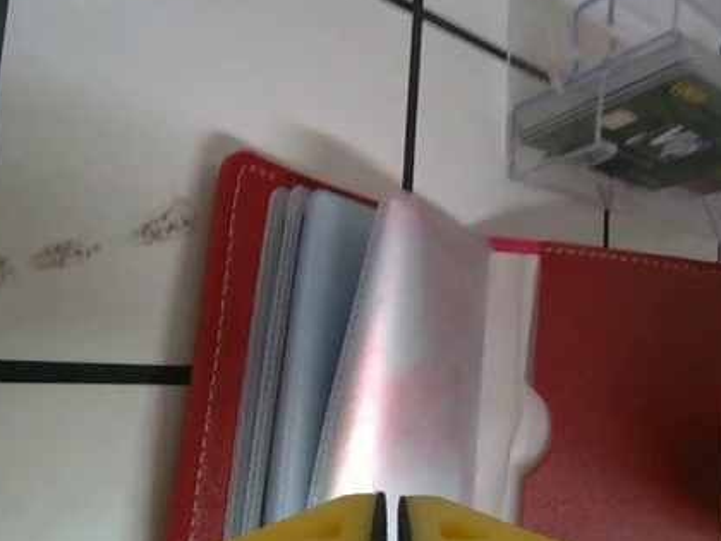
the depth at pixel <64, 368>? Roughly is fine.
0.12 meters.

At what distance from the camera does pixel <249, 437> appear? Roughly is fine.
0.14 meters.

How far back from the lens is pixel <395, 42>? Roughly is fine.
0.18 meters.

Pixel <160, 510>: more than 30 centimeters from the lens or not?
Nope.

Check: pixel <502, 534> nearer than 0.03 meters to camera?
Nope.

